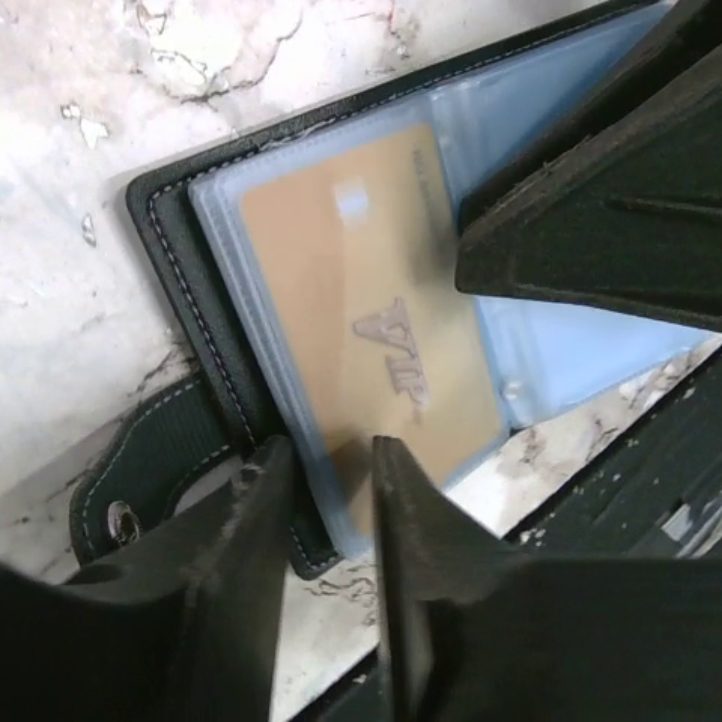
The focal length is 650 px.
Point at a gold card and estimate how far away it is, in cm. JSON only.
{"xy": [348, 221], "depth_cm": 14.3}
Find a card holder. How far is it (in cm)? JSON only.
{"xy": [215, 409], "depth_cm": 14.3}
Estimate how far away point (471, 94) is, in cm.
15.5
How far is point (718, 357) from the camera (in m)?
0.26
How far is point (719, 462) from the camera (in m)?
0.27
